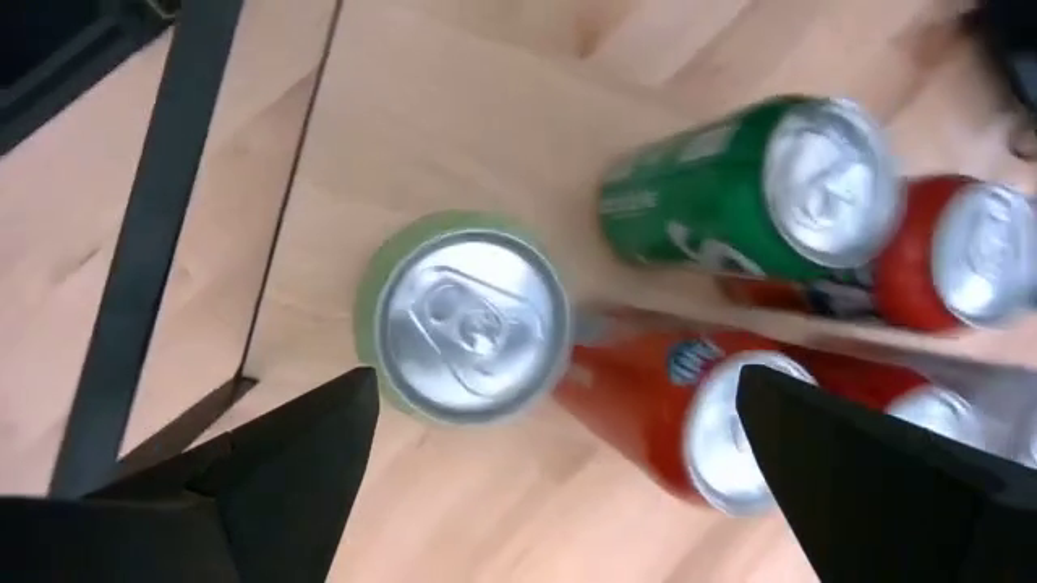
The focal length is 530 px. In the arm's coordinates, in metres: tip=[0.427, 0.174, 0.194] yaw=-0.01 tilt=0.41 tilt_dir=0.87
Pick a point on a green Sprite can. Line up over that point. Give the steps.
Green Sprite can: at (757, 196)
Going straight down, the gripper lands at: (439, 312)
Offset right in the image ≈ 0.081 m
Offset up in the image ≈ 0.048 m
Image right, in the arm's axes = (cos(yaw), sin(yaw)) = (cos(-0.01), sin(-0.01)) = (1.000, -0.010)
Image up, in the arm's axes = (-sin(yaw), cos(yaw)) = (0.010, 1.000)
Move = offset right · image right + offset up · image up = 0.081 · (1.000, -0.010) + 0.048 · (0.010, 1.000) = (0.081, 0.047) m
Target = tip + move = (0.427, 0.174) + (0.081, 0.047) = (0.508, 0.221) m
Length of the move = √(0.081² + 0.047²) = 0.094 m
Lined up before moving (within 0.02 m)? 0.094 ≥ 0.02, so no
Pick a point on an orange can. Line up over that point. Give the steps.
Orange can: at (650, 382)
Going straight down, the gripper lands at: (439, 312)
Offset right in the image ≈ 0.056 m
Offset up in the image ≈ -0.015 m
Image right, in the arm's axes = (cos(yaw), sin(yaw)) = (cos(-0.01), sin(-0.01)) = (1.000, -0.010)
Image up, in the arm's axes = (-sin(yaw), cos(yaw)) = (0.010, 1.000)
Move = offset right · image right + offset up · image up = 0.056 · (1.000, -0.010) + (-0.015) · (0.010, 1.000) = (0.056, -0.016) m
Target = tip + move = (0.427, 0.174) + (0.056, -0.016) = (0.483, 0.158) m
Length of the move = √(0.056² + (-0.016)²) = 0.058 m
Lined up before moving (within 0.02 m)? 0.058 ≥ 0.02, so no
